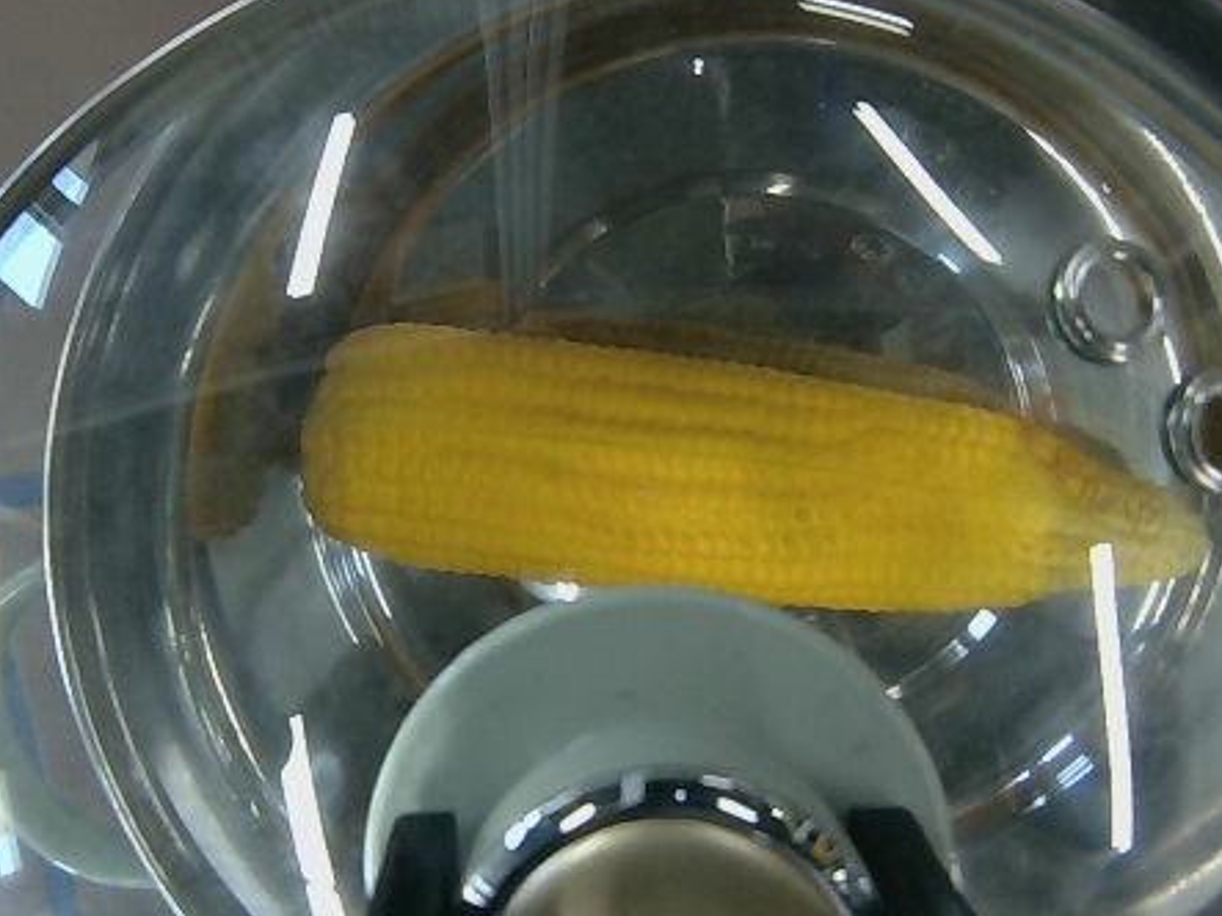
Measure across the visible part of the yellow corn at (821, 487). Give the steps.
Real size ≈ 17.7 cm
Endpoints: (301, 433), (1204, 527)
Size in the image = √((1204 − 301)² + (527 − 433)²) = 908 px
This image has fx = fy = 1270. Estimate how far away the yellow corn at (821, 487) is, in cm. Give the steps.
Distance = focal length × real size ÷ size in the image = 1270 × 17.7 ÷ 908 = 24.8 cm
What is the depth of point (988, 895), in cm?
26.1
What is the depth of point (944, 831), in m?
0.154
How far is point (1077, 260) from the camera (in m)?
0.236
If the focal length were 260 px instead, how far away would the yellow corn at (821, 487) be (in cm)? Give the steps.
Distance = focal length × real size ÷ size in the image = 260 × 17.7 ÷ 908 = 5.1 cm
